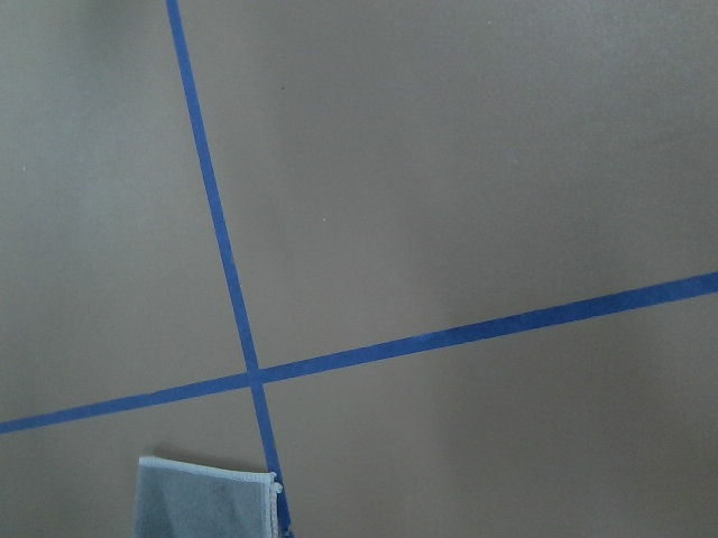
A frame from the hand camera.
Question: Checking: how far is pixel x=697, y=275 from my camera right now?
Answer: Roughly 26.3 cm from the viewpoint.

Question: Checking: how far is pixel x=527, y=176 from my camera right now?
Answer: Roughly 29.4 cm from the viewpoint.

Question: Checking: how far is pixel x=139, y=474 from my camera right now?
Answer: Roughly 39.9 cm from the viewpoint.

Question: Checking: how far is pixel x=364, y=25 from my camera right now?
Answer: Roughly 33.2 cm from the viewpoint.

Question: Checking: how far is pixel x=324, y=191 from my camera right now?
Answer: Roughly 34.2 cm from the viewpoint.

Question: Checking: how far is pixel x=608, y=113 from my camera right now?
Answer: Roughly 27.8 cm from the viewpoint.

